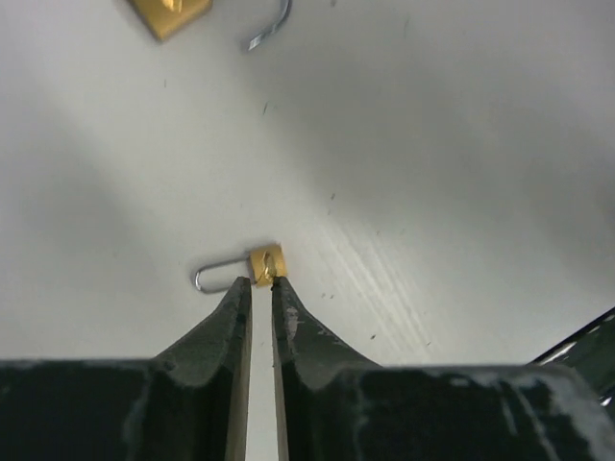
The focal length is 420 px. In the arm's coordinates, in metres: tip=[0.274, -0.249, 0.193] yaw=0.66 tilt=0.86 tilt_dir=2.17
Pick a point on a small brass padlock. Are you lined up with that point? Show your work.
Small brass padlock: at (264, 258)
Going straight down, the gripper lands at: (247, 249)
Offset right in the image ≈ 0.013 m
Offset up in the image ≈ -0.008 m
Image right, in the arm's axes = (cos(yaw), sin(yaw)) = (cos(0.66), sin(0.66)) = (0.790, 0.613)
Image up, in the arm's axes = (-sin(yaw), cos(yaw)) = (-0.613, 0.790)
Move = offset right × image right + offset up × image up = 0.013 × (0.790, 0.613) + (-0.008) × (-0.613, 0.790) = (0.015, 0.002) m
New position = tip + move = (0.274, -0.249) + (0.015, 0.002) = (0.289, -0.247) m
Distance to move = √(0.015² + 0.002²) = 0.015 m
Lined up (within 0.02 m)? 0.015 < 0.02, so yes
